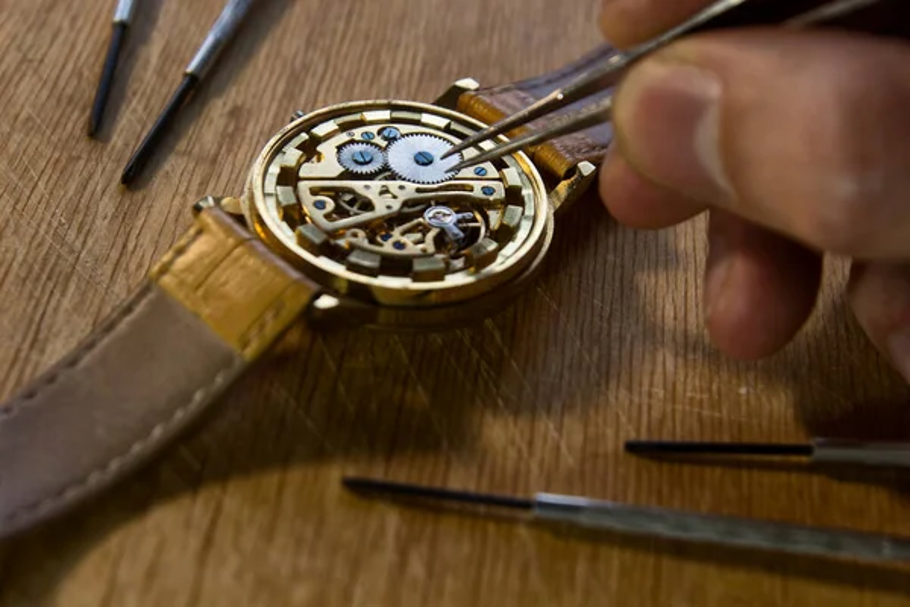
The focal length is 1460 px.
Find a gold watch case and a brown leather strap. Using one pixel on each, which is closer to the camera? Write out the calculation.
Gold watch case: at (401, 214), depth ≈ 15.8 cm
Brown leather strap: at (530, 94), depth ≈ 18.2 cm
Depths: 15.8 < 18.2
Closer: gold watch case
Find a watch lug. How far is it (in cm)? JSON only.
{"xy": [572, 187], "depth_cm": 16.8}
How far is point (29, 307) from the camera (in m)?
0.156
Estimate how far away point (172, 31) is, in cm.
19.3
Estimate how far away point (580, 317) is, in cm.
16.3
